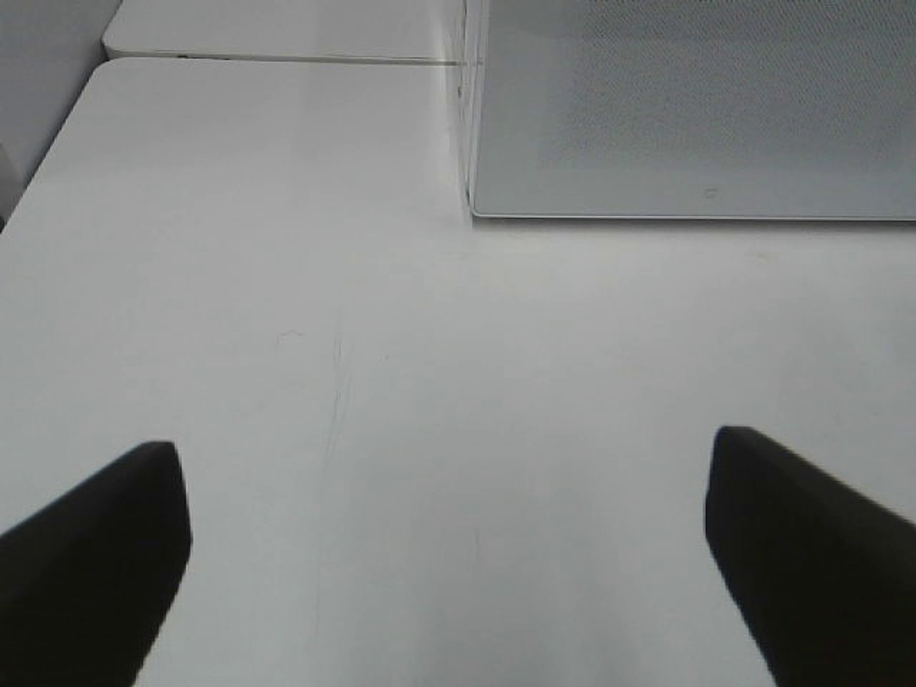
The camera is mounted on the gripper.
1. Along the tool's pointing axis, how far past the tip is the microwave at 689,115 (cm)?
36.6
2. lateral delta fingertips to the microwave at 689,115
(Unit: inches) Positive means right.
6.1
